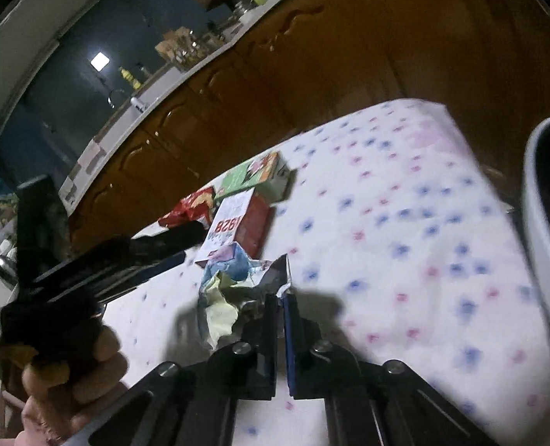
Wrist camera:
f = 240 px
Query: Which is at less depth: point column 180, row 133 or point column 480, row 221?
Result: point column 480, row 221
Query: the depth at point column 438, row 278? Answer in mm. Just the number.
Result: 109
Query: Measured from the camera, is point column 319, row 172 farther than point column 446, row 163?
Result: yep
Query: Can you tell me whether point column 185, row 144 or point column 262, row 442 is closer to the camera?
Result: point column 262, row 442
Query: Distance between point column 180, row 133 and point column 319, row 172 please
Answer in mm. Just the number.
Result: 1271
